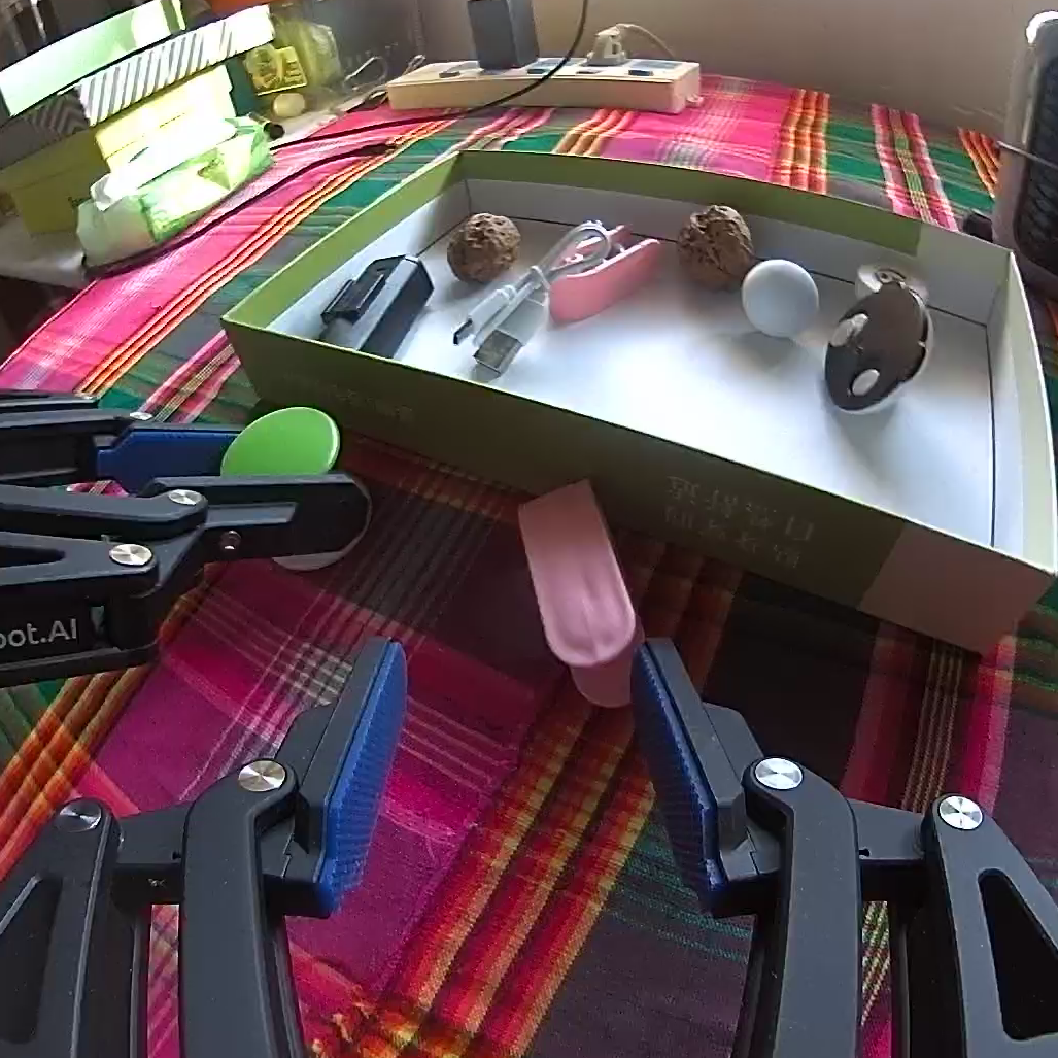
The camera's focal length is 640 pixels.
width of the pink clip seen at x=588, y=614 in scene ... 18 mm
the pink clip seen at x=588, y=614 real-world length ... 48 mm
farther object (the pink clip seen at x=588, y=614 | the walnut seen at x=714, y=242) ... The walnut
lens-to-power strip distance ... 370 mm
